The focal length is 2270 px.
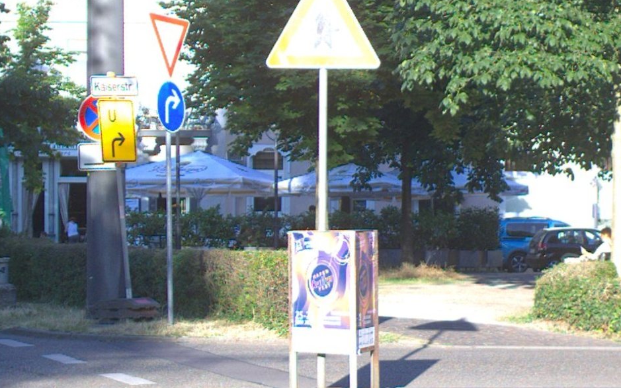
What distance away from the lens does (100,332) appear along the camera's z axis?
26.5m

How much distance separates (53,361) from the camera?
77.1 feet

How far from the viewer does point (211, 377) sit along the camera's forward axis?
69.7 feet

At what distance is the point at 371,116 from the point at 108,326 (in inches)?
606

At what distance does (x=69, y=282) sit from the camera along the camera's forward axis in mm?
33457

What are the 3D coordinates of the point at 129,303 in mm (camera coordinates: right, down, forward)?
(-2205, 1325, 27587)

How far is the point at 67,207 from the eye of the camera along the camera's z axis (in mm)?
76243

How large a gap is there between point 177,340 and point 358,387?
21.2 feet

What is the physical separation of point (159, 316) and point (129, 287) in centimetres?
121

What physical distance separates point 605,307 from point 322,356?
4475 millimetres

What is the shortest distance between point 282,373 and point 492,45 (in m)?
10.9

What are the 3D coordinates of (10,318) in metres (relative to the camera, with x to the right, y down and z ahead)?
(-3.95, 1.63, 29.83)

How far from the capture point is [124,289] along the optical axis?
27.6m

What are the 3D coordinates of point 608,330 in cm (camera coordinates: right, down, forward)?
(351, 160, 2669)

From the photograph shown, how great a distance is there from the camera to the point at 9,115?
127ft

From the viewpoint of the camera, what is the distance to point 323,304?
1002 inches

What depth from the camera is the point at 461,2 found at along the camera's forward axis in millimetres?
31663

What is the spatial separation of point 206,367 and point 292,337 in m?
3.27
